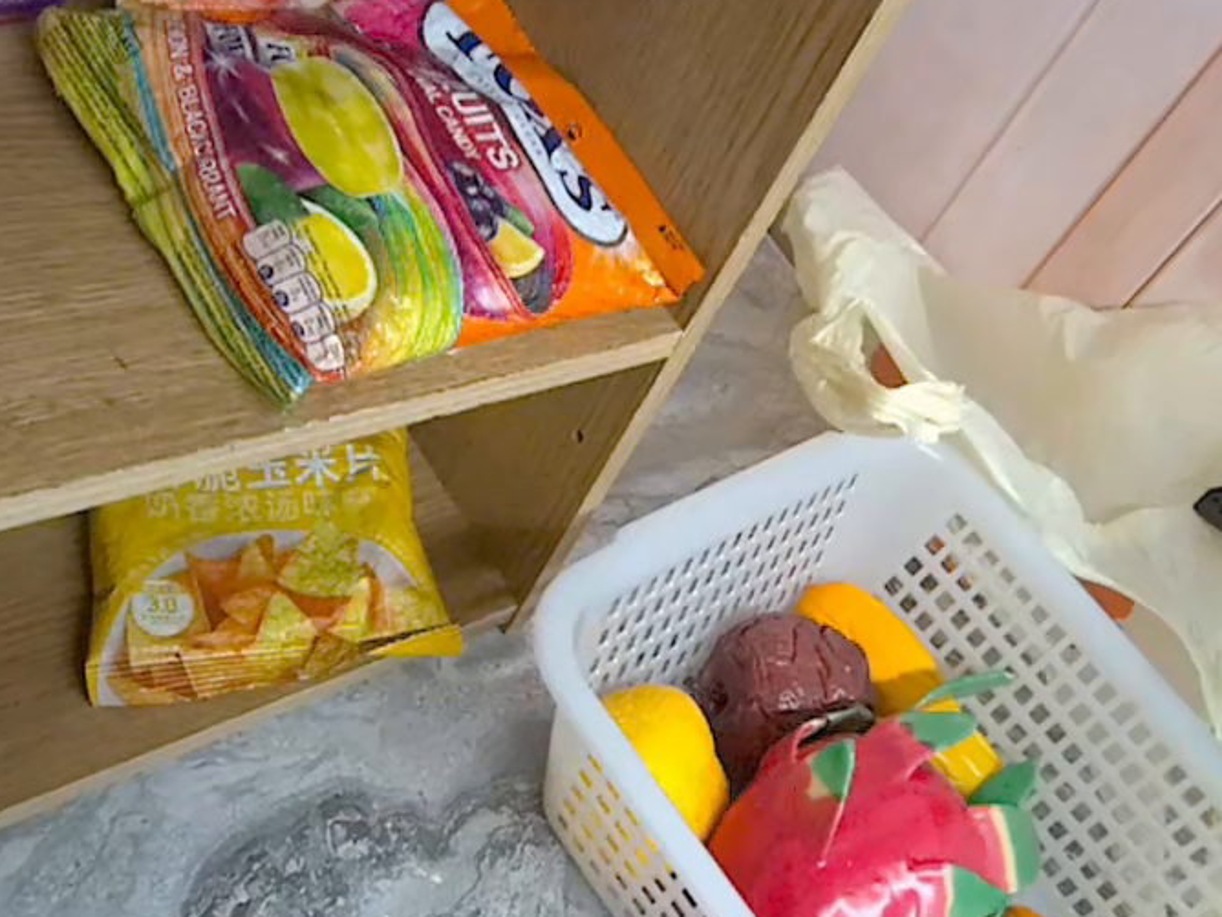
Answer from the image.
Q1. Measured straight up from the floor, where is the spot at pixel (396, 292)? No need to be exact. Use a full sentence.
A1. Measured up from the floor, the spot at pixel (396, 292) is at 0.20m.

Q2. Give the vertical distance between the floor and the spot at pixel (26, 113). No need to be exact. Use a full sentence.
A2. The spot at pixel (26, 113) is 0.17m above the floor.

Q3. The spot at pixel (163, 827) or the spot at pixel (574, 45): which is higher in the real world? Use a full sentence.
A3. The one that's higher is the spot at pixel (574, 45).

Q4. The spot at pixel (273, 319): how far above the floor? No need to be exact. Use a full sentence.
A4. The spot at pixel (273, 319) is 0.19m above the floor.

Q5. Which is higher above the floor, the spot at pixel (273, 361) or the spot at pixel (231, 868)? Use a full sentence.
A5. The one that's higher is the spot at pixel (273, 361).

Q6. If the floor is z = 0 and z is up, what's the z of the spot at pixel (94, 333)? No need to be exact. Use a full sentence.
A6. The spot at pixel (94, 333) is 0.17m above the floor.

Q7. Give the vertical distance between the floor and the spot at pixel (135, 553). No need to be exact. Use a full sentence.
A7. Measured up from the floor, the spot at pixel (135, 553) is at 0.04m.

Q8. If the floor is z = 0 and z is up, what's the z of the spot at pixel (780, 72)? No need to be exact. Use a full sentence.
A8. Relative to the floor, the height of the spot at pixel (780, 72) is 0.26m.

